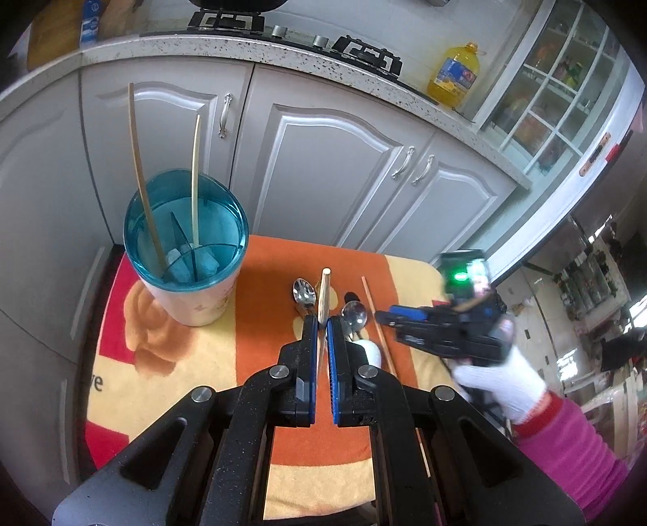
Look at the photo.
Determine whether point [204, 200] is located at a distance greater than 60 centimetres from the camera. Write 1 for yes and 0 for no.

0

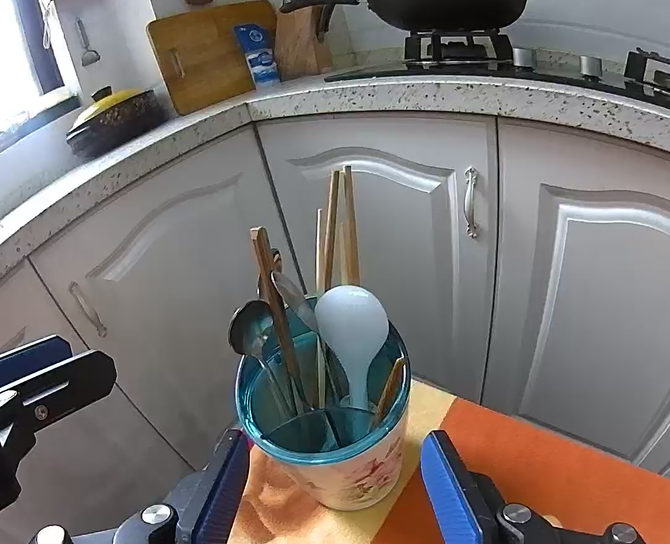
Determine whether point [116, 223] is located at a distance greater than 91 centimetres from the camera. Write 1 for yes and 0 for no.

0

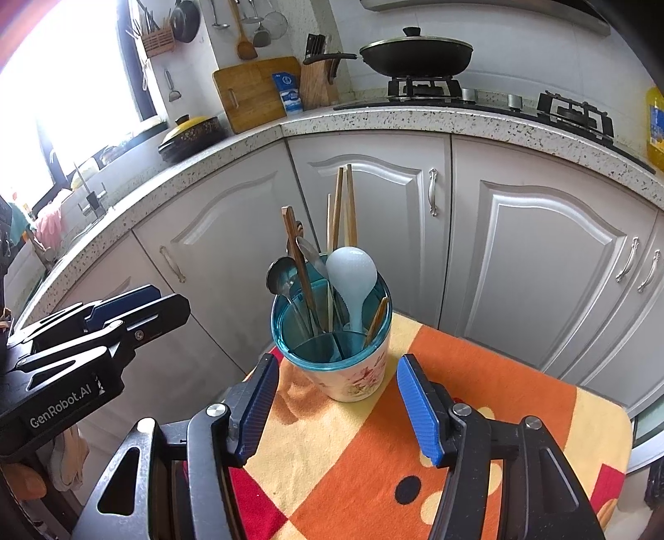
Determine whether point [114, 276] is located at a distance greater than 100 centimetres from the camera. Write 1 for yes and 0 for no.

0

